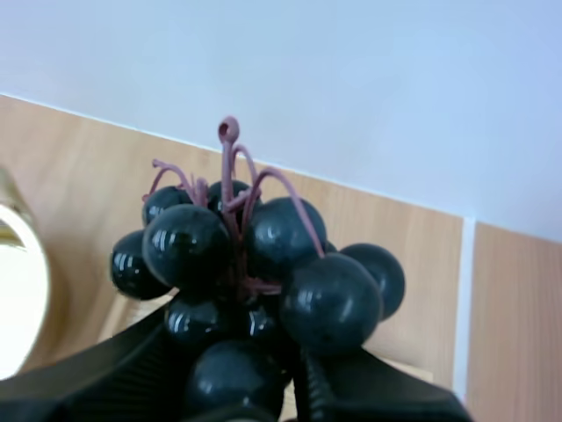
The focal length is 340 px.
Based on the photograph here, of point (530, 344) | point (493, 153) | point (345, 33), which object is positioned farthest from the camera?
point (530, 344)

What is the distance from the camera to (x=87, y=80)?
0.29 metres

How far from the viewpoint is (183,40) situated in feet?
0.72

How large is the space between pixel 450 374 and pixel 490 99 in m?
0.22

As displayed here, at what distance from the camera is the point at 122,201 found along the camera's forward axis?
32.3 centimetres

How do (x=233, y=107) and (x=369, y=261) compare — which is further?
(x=233, y=107)

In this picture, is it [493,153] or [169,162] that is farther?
[169,162]

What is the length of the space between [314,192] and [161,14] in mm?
197

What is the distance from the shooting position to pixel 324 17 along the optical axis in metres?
0.18

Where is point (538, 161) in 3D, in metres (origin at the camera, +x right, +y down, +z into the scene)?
(0.179, -0.037, 0.236)

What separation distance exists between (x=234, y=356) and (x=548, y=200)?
30.3 cm

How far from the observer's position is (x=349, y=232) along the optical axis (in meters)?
0.33

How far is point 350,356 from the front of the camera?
7.7 centimetres

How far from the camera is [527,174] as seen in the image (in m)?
0.25

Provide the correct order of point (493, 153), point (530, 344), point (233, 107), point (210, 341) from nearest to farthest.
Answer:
point (210, 341) < point (493, 153) < point (233, 107) < point (530, 344)

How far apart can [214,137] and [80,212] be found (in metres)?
0.14

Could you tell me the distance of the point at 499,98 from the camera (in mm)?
196

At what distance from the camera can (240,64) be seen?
0.739 ft

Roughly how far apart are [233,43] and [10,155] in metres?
0.27

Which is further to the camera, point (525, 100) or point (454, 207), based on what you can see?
point (454, 207)

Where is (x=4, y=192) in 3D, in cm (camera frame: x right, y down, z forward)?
(-19.8, -1.6, 23.9)

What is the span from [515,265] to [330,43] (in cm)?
27.9

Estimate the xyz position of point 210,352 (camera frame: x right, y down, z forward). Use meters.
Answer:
(-0.018, 0.034, 0.082)
